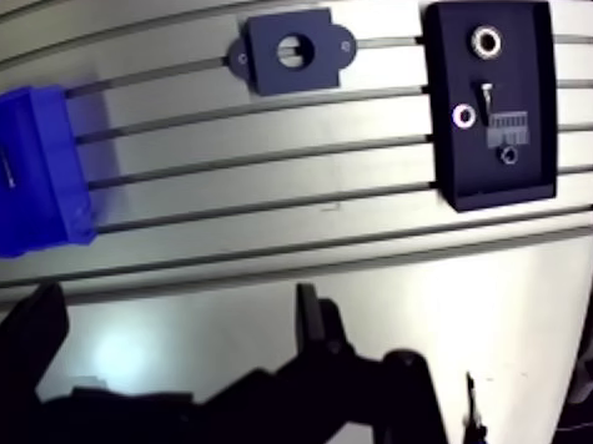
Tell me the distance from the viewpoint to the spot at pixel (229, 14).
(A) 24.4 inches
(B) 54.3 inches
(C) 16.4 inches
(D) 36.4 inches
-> (C) 16.4 inches
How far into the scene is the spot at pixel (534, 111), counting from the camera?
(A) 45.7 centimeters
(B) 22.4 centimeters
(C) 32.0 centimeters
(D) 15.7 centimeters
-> (A) 45.7 centimeters
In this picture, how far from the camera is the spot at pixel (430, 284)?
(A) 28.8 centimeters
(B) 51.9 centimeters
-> (B) 51.9 centimeters
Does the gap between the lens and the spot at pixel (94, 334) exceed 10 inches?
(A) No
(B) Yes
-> (B) Yes
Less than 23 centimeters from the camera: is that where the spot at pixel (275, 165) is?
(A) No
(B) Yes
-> (A) No
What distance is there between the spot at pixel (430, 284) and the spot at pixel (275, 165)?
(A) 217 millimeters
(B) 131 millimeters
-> (A) 217 millimeters
